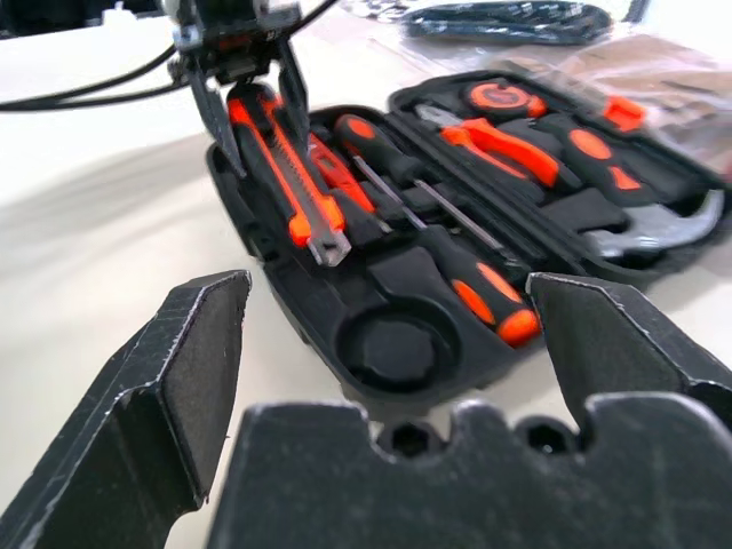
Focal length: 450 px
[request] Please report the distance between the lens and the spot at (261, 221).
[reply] Measured from the camera, the spot at (261, 221) is 255 millimeters away.
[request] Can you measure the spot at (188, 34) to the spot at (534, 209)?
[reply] Going straight from the spot at (188, 34) to the spot at (534, 209) covers 213 millimeters.
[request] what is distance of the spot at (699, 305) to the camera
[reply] Seen from the camera, the spot at (699, 305) lies at a depth of 252 millimeters.
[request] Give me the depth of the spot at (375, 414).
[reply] The camera sees the spot at (375, 414) at a depth of 179 millimeters.
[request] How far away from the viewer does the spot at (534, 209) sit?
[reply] In camera coordinates, the spot at (534, 209) has a depth of 267 millimeters.
